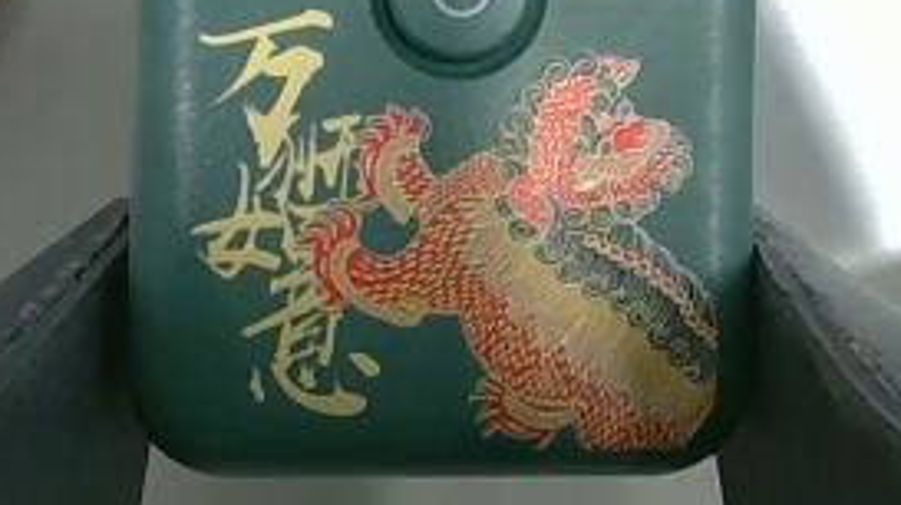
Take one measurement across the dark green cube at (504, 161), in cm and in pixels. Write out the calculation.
Physical span: about 5.6 cm
Endpoints: (137, 156), (751, 166)
Apparent span = sqrt((751 - 137)^2 + (166 - 156)^2) = 614 px
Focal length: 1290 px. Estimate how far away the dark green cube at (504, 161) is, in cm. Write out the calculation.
Distance = focal length * physical span / apparent span = 1290 * 5.6 / 614 = 11.8 cm
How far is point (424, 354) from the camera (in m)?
0.113
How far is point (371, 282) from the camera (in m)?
0.113
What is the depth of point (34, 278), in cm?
11.6
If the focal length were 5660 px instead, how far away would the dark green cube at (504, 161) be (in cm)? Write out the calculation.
Distance = focal length * physical span / apparent span = 5660 * 5.6 / 614 = 51.6 cm
